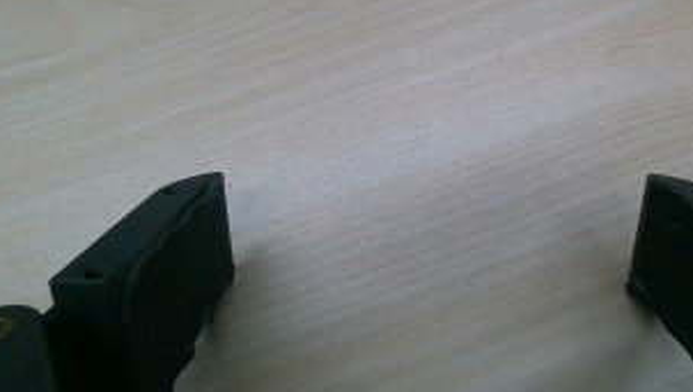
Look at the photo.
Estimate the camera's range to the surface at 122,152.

The distance from the camera to the surface at 122,152 is 12.2 cm.

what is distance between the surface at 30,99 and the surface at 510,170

The estimated distance from the surface at 510,170 to the surface at 30,99 is 12.0 cm.

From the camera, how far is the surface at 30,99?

The surface at 30,99 lies at roughly 13.1 cm from the camera.

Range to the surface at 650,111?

The distance from the camera to the surface at 650,111 is 11.6 cm.

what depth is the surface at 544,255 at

From the lens, the surface at 544,255 is about 10.3 cm away.

